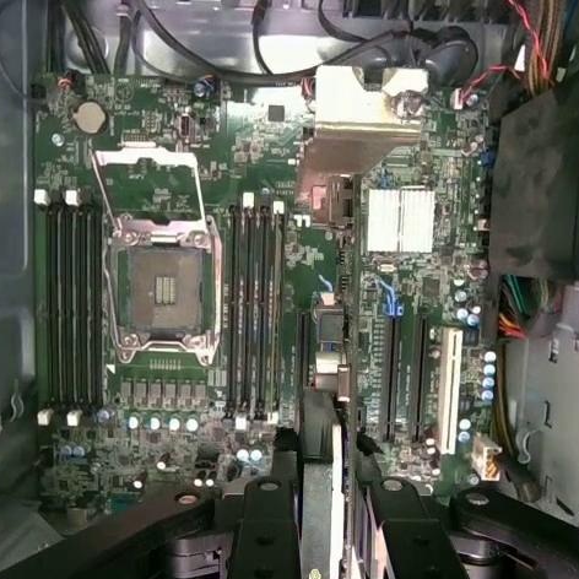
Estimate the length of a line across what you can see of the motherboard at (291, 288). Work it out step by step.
Physical span ≈ 31.0 cm
Endpoints: (36, 296), (484, 282)
Apparent span = sqrt((484 - 36)^2 + (296 - 282)^2) = 448 px
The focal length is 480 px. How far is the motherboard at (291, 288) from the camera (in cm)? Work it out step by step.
Distance from the camera = focal length * physical span / apparent span = 480 * 31.0 / 448 = 33.2 cm
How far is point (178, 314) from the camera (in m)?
0.332
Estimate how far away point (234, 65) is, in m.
0.331
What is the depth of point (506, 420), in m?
0.334
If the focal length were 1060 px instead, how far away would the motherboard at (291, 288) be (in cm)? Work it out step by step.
Distance from the camera = focal length * physical span / apparent span = 1060 * 31.0 / 448 = 73.3 cm
